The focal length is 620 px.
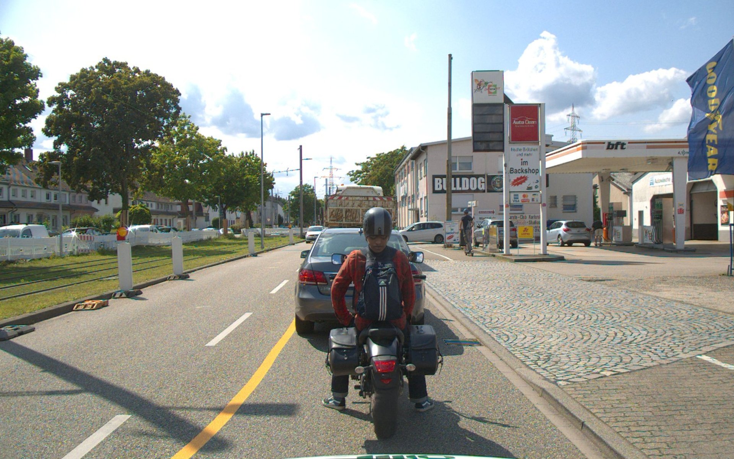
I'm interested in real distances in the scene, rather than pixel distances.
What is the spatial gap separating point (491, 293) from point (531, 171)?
1349 centimetres

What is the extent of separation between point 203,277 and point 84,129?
25076mm

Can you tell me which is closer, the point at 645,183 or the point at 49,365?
the point at 49,365

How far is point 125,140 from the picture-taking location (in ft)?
125

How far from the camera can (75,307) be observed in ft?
39.6

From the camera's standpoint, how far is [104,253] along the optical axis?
114 feet

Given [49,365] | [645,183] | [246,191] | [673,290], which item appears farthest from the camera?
[246,191]

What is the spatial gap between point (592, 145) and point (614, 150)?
103cm

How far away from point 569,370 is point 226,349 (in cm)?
410

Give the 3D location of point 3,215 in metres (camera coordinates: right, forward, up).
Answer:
(-34.97, 58.34, 0.96)

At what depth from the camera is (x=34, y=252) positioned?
93.9ft

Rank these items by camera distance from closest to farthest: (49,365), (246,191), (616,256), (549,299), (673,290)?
1. (49,365)
2. (549,299)
3. (673,290)
4. (616,256)
5. (246,191)

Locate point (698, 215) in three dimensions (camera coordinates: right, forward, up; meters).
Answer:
(22.56, 42.78, 0.68)

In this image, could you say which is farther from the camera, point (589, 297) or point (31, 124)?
point (31, 124)

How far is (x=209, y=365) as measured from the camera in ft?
22.8

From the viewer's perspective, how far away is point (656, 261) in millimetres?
22492

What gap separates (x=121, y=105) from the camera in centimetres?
3814

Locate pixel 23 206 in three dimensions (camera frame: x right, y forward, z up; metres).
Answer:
(-34.82, 61.58, 1.81)

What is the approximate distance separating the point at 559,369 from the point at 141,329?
6232 mm

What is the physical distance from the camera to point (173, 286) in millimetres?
16311

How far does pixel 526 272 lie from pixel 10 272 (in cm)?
1846

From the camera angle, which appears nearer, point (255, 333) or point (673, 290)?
point (255, 333)

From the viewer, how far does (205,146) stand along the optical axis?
59.8 metres
